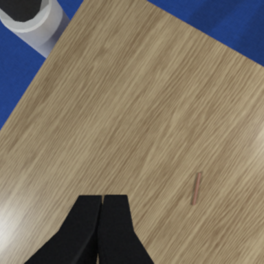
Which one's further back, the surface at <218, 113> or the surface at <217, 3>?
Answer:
surface at <217, 3>
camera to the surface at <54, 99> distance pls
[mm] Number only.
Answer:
336
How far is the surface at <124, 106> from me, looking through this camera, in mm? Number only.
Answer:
324
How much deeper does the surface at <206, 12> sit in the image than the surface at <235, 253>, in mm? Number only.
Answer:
907
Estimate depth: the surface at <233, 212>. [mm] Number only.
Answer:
303
